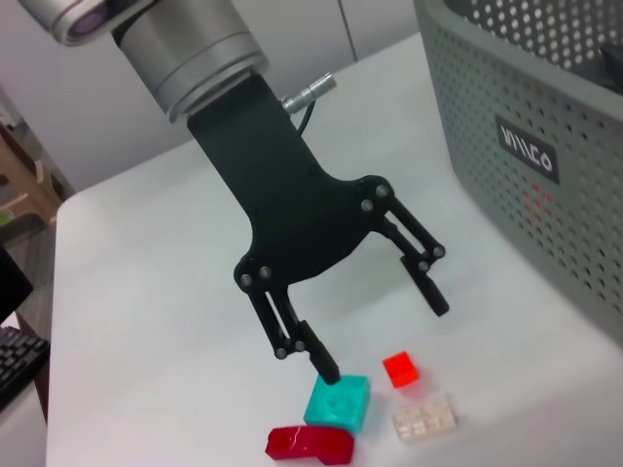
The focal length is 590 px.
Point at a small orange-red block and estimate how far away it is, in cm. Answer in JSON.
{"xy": [401, 370], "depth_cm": 33.6}
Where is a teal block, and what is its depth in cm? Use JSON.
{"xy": [338, 406], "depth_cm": 33.3}
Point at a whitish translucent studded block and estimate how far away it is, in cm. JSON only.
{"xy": [429, 418], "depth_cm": 31.8}
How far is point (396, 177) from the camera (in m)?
0.50
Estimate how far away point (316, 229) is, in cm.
29.2
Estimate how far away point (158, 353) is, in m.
0.43
